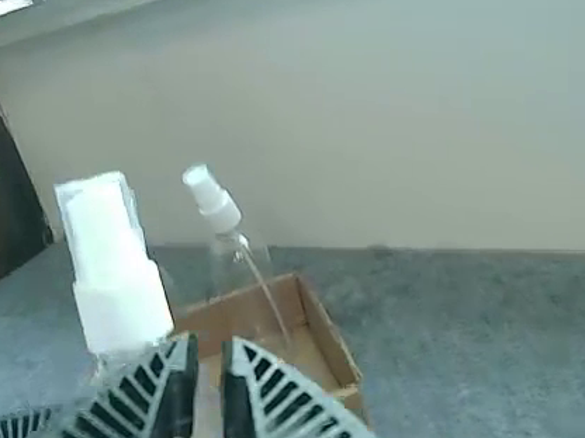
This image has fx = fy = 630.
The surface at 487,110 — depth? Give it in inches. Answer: 18.5 inches
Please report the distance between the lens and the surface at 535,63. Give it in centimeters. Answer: 43.9 centimeters
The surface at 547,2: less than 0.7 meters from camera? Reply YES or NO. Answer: YES
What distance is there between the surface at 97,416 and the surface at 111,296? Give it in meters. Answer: 0.058 meters
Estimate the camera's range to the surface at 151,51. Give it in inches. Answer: 23.6 inches
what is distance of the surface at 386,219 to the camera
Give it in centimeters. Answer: 55.3 centimeters
